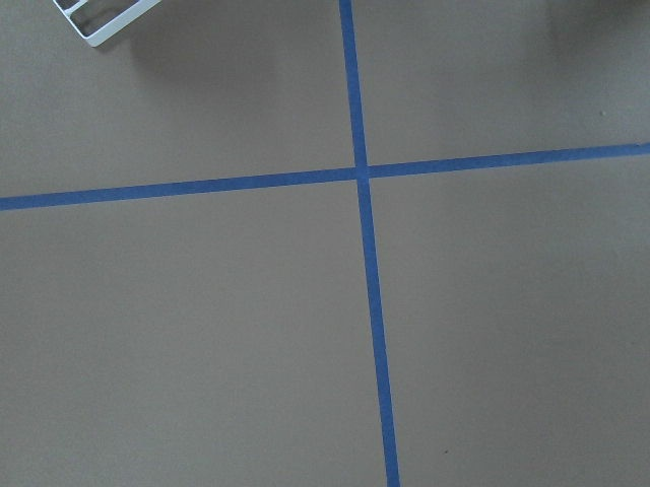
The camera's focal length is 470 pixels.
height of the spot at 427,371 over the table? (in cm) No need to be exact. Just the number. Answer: 0
